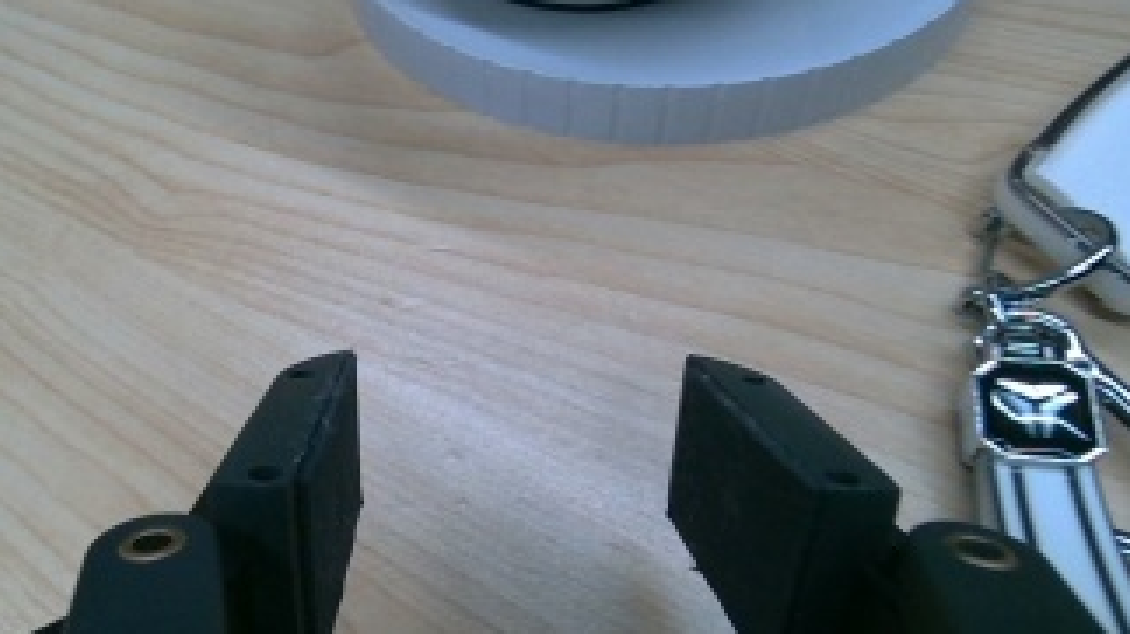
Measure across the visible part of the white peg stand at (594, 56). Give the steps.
Actual size ≈ 12.8 cm
Edge pixels: (386, 56), (939, 56)
Apparent size = 939 - 386 = 553 px
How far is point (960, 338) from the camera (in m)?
0.137
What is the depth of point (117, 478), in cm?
13.7
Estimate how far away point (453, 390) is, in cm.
14.1
